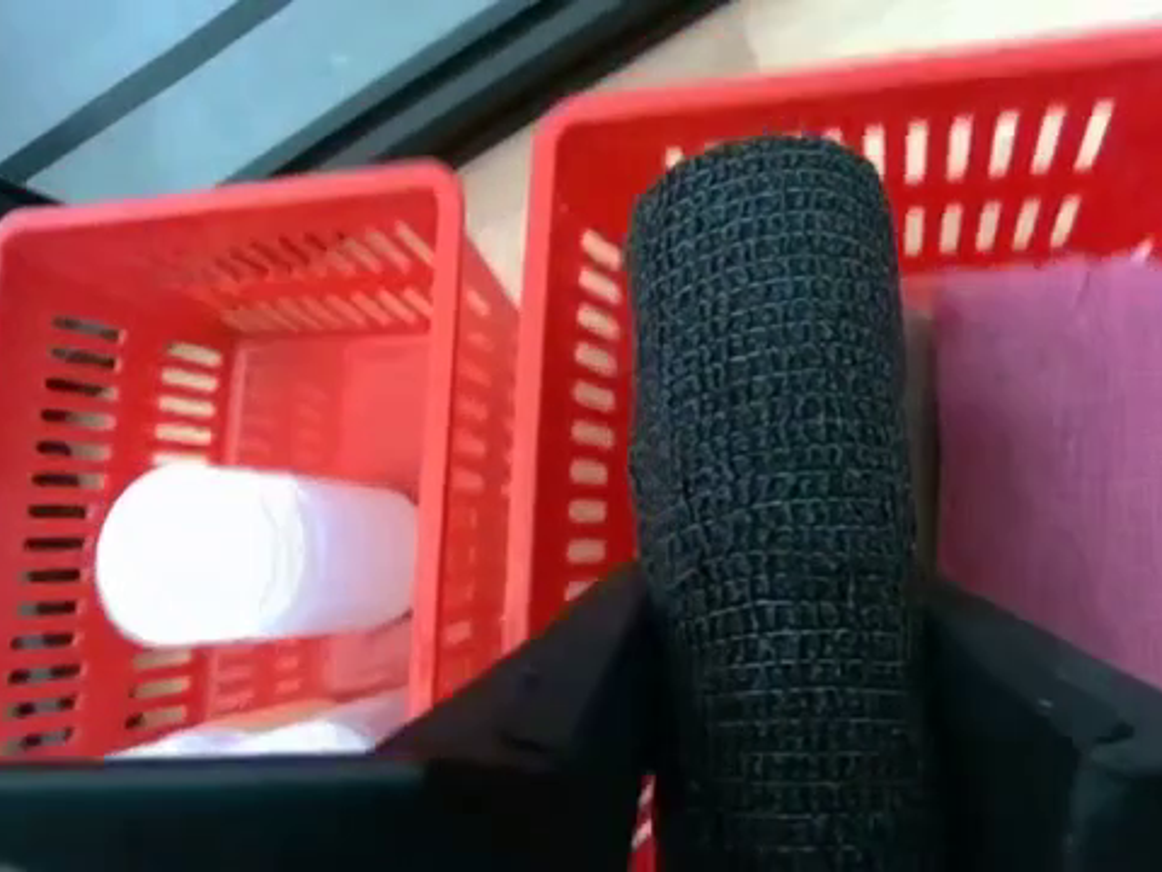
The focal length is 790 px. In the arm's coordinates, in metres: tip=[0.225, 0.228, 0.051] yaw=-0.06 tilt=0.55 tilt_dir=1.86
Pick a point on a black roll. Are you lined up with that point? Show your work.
Black roll: at (771, 437)
Where the gripper would land: (764, 581)
Error right in the image: about 0.004 m
Error up in the image: about 0.016 m
Image right, in the arm's axes = (cos(yaw), sin(yaw)) = (cos(-0.06), sin(-0.06)) = (0.998, -0.060)
Image up, in the arm's axes = (-sin(yaw), cos(yaw)) = (0.060, 0.998)
Move = error right * image right + error up * image up = 0.004 * (0.998, -0.060) + 0.016 * (0.060, 0.998) = (0.005, 0.016) m
New position = tip + move = (0.225, 0.228) + (0.005, 0.016) = (0.230, 0.244) m
Distance to move = sqrt(0.005^2 + 0.016^2) = 0.017 m
Lined up (within 0.02 m)? 0.017 < 0.02, so yes
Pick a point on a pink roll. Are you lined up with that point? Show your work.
Pink roll: at (1085, 461)
Where the gripper would land: (764, 581)
Error right in the image: about 0.044 m
Error up in the image: about 0.016 m
Image right, in the arm's axes = (cos(yaw), sin(yaw)) = (cos(-0.06), sin(-0.06)) = (0.998, -0.060)
Image up, in the arm's axes = (-sin(yaw), cos(yaw)) = (0.060, 0.998)
Move = error right * image right + error up * image up = 0.044 * (0.998, -0.060) + 0.016 * (0.060, 0.998) = (0.045, 0.013) m
New position = tip + move = (0.225, 0.228) + (0.045, 0.013) = (0.270, 0.241) m
Distance to move = sqrt(0.045^2 + 0.013^2) = 0.047 m
Lined up (within 0.02 m)? 0.047 >= 0.02, so no
